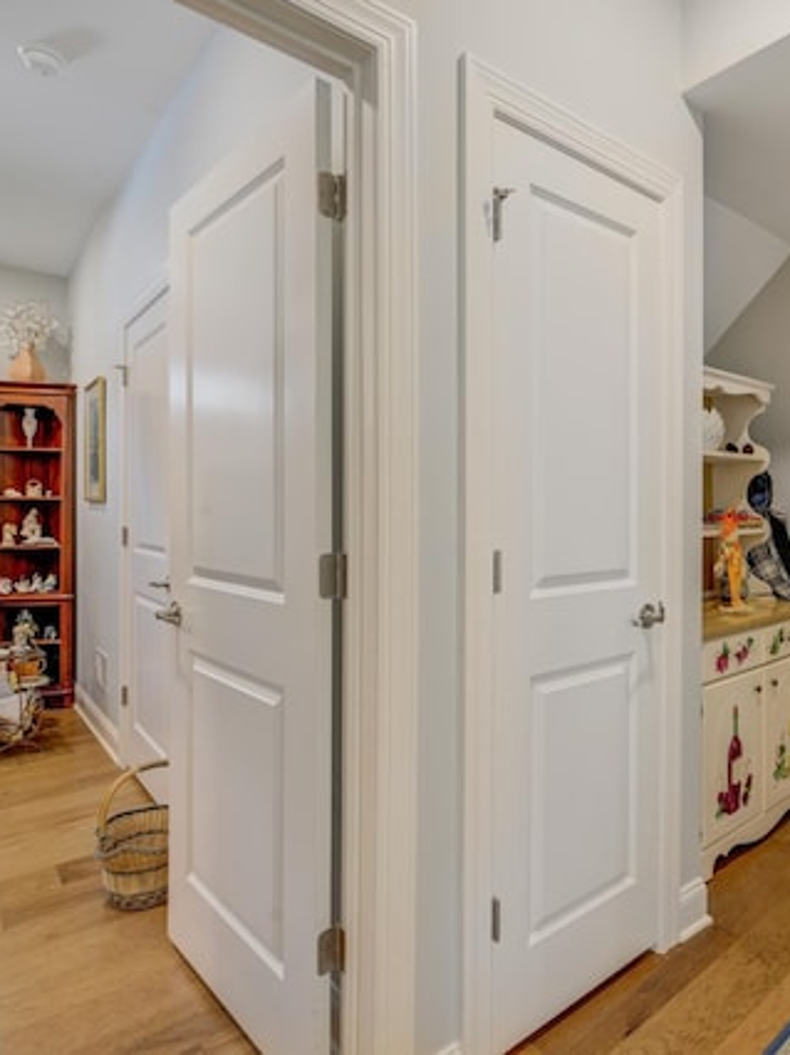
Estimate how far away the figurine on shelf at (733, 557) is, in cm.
258.8
